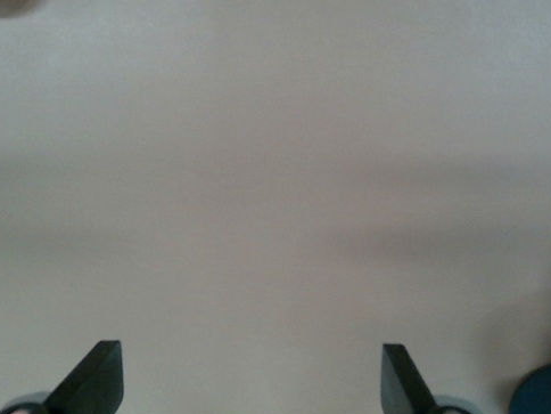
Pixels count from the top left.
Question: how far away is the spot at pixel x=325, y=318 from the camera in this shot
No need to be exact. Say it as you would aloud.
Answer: Five hundred ninety-three millimetres

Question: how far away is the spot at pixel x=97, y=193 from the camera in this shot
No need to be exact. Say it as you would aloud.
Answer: Five hundred forty-five millimetres

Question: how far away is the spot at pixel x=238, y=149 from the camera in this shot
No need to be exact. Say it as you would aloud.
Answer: Five hundred twenty-seven millimetres

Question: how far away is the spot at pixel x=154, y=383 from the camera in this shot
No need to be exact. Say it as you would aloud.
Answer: Six hundred twenty-seven millimetres

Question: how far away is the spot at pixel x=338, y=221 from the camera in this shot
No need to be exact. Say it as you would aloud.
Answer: Five hundred fifty-three millimetres

